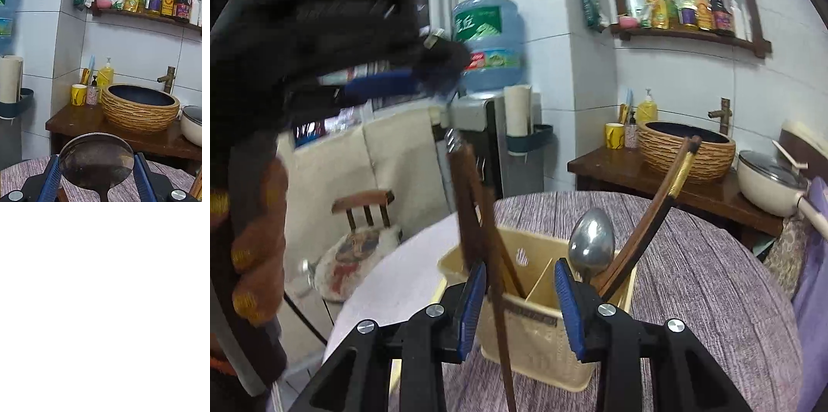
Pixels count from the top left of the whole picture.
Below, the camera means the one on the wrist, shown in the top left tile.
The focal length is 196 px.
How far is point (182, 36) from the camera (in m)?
1.022
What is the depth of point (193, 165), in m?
0.783
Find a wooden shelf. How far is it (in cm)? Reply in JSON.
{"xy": [158, 18], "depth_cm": 94.3}
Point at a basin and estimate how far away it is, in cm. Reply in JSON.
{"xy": [140, 106], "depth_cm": 76.4}
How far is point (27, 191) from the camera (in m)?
0.084
